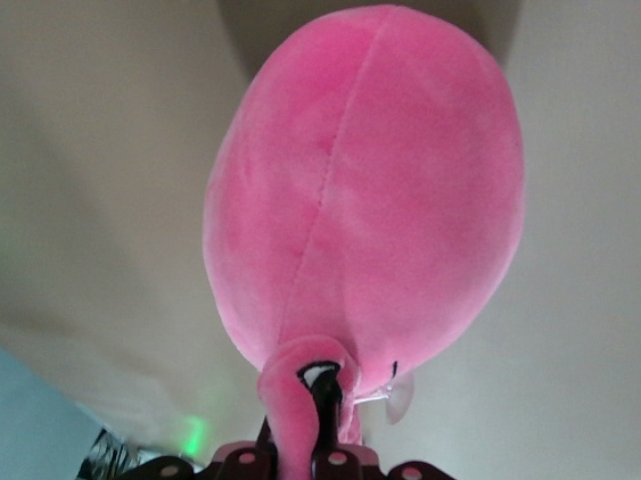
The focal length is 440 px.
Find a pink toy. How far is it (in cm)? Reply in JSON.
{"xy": [367, 195], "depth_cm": 15.6}
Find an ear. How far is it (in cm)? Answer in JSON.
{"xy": [293, 454], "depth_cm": 12.3}
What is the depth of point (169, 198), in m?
0.36
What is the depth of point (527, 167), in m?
0.26
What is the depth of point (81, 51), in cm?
27.0
